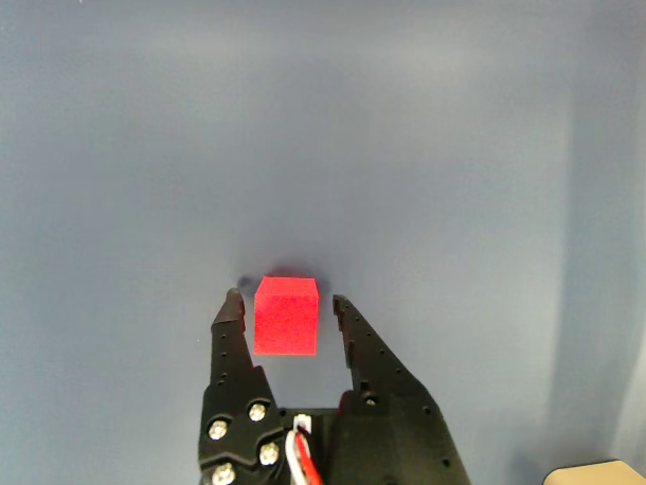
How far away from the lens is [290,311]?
0.13 meters

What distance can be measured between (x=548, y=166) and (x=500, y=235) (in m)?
0.05

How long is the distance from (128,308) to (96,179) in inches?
3.13

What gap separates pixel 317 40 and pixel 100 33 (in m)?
0.12

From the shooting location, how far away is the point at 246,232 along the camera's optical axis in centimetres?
15.9

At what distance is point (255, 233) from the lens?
16.0cm

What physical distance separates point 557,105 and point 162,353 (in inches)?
11.50

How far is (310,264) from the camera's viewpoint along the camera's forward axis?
16.3 cm

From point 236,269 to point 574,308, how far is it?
22.3cm

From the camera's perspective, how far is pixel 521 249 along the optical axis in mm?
173

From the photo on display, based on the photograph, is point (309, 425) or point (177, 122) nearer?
point (309, 425)

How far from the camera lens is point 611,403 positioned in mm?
183

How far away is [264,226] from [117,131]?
0.331ft

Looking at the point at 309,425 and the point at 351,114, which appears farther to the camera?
the point at 351,114

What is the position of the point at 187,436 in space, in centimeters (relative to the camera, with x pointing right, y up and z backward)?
(-8.6, -12.3, -16.4)

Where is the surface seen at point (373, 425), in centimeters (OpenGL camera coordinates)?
(1.4, -5.0, -7.3)

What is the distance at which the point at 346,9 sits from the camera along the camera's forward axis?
15.0 centimetres

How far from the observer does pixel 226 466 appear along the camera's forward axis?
2.57 inches

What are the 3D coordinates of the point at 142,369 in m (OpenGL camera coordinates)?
(-0.111, -0.078, -0.159)

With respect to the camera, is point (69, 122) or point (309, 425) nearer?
point (309, 425)

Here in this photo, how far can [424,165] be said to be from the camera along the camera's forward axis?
0.534 ft
